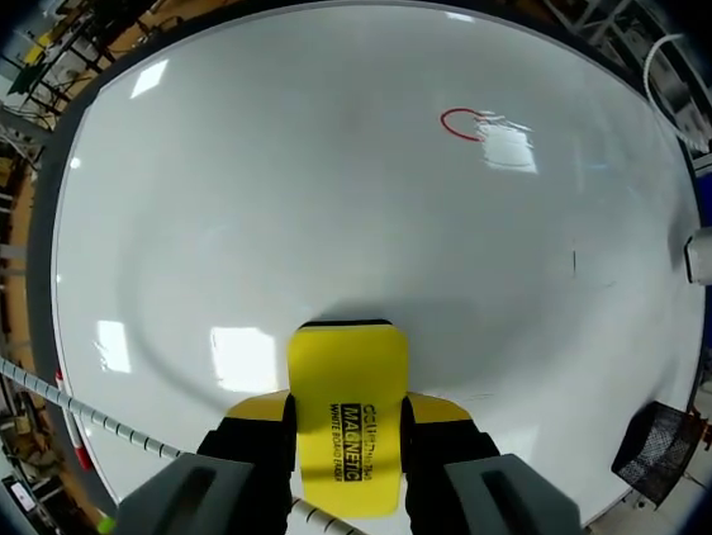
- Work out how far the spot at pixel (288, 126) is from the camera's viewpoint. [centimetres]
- Estimated at 13.7 centimeters.
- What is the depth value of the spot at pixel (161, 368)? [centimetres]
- I'd estimate 12.8 centimeters.
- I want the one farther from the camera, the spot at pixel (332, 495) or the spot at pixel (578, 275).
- The spot at pixel (578, 275), it's more distant.
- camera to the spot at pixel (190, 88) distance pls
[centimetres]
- It's roughly 14.2 centimeters from the lens.
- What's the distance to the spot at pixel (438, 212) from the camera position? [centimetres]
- I'd estimate 13.2 centimeters.
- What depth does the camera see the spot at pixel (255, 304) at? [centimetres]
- Somewhere near 13.0 centimeters.
